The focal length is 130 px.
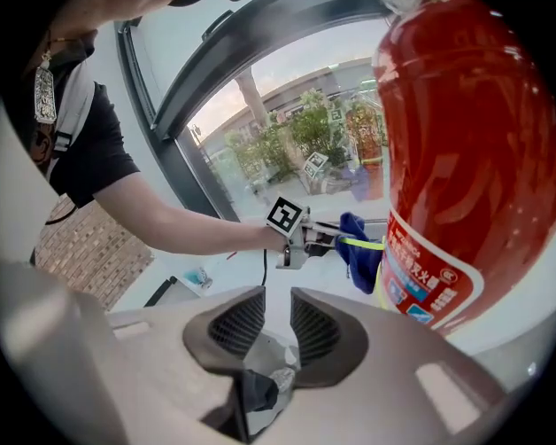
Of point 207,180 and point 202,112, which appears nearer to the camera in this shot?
point 202,112

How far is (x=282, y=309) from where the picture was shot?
321 mm

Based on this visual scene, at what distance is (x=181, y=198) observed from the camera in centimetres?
54.8

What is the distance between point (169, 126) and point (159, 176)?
0.225 meters

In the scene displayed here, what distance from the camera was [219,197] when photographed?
694mm

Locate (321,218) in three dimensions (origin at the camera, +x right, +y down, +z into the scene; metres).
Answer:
(0.171, -0.015, 0.504)

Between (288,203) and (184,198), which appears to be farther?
(184,198)

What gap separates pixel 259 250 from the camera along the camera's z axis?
1.861 feet

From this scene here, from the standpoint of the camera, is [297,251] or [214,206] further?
[214,206]

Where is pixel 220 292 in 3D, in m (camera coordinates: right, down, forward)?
(-0.218, 0.261, 0.446)

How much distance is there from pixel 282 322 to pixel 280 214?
270 mm

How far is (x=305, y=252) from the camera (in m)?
0.261

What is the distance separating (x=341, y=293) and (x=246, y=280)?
12.46 inches

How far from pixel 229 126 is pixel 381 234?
0.662 metres

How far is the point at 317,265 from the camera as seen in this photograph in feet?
1.314

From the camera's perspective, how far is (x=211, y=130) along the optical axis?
0.493m

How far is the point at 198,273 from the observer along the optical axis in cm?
46.0

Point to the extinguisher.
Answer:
[463,154]
